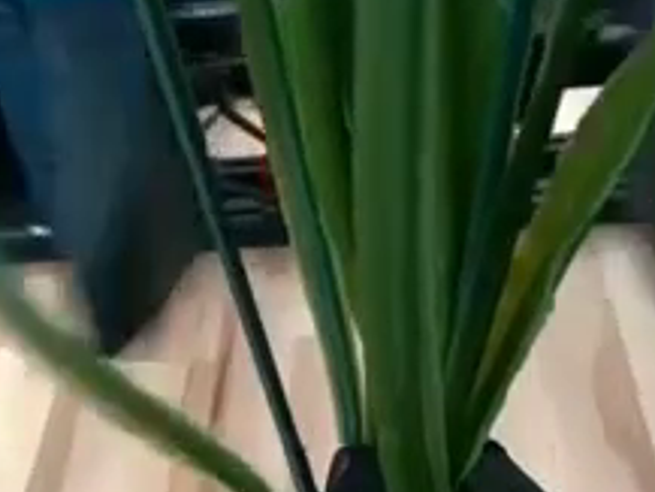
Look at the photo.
In this photo, of point (575, 348) and point (475, 146), the one closer to the camera is point (475, 146).
The distance between the lens and point (113, 475) is 19.1 inches.
The distance between the lens and point (457, 466) is 3.8 inches.
Point (170, 342) lies at roughly 21.9 inches from the camera.
Seen from the camera, of point (125, 484) and point (602, 288) the further one is point (602, 288).
distance from point (575, 348) to point (475, 146) is roughly 17.6 inches
